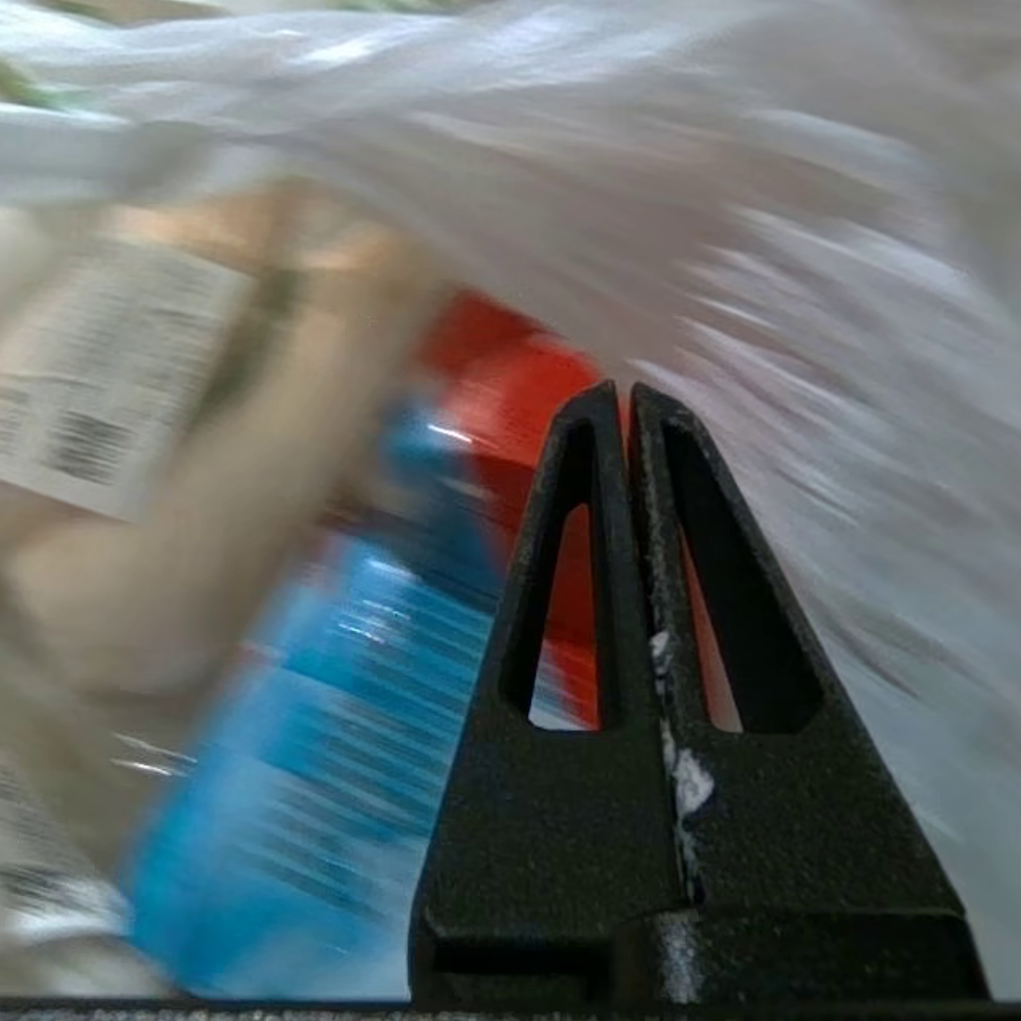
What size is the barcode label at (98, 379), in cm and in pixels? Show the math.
Real size ≈ 6.1 cm
Edge pixels: (47, 495), (157, 247)
Size in the image = √((157 - 47)² + (495 - 247)²) = 271 px
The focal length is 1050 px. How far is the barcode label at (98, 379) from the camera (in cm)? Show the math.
Depth = focal length × real size / size in the image = 1050 × 6.1 / 271 = 23.6 cm
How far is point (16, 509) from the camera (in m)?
0.217
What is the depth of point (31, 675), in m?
0.215
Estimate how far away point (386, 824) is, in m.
0.148
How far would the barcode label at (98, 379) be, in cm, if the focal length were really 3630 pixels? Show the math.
Depth = focal length × real size / size in the image = 3630 × 6.1 / 271 = 81.7 cm
